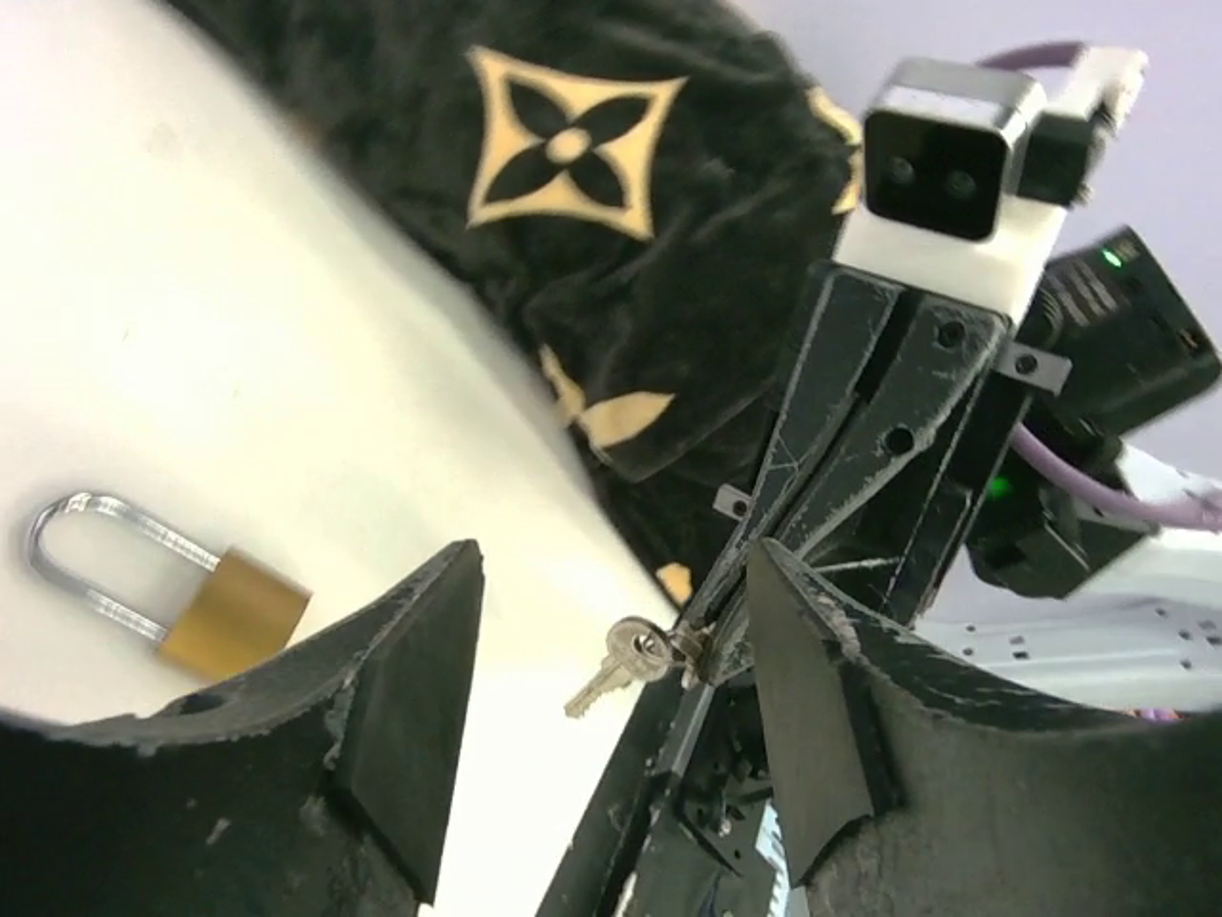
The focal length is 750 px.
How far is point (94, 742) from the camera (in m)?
0.041
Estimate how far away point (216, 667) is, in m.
0.317
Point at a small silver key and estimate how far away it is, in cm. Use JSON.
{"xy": [638, 644], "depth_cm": 19.3}
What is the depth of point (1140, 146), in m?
0.566
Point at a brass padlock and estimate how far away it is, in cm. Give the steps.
Position in the image: (243, 612)
Edge pixels: (136, 631), (184, 536)
Apparent span = sqrt((184 - 136)^2 + (631 - 536)^2) = 106 px
Actual span: about 4.8 cm
Distance = focal length * actual span / apparent span = 750 * 4.8 / 106 = 34.0 cm
